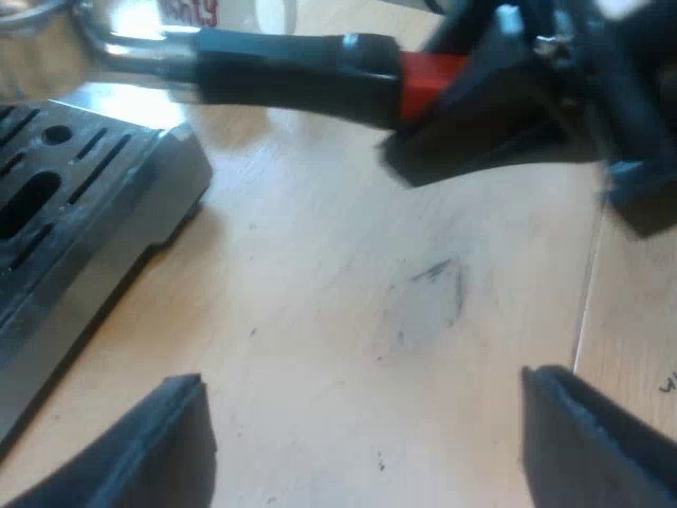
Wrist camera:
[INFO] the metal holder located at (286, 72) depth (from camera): 0.22 meters
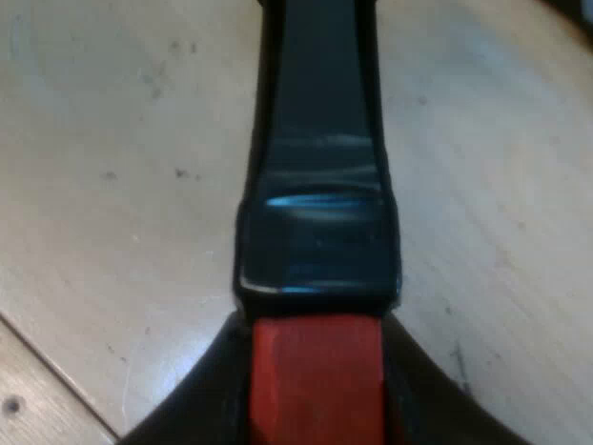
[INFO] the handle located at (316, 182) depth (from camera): 0.09 meters
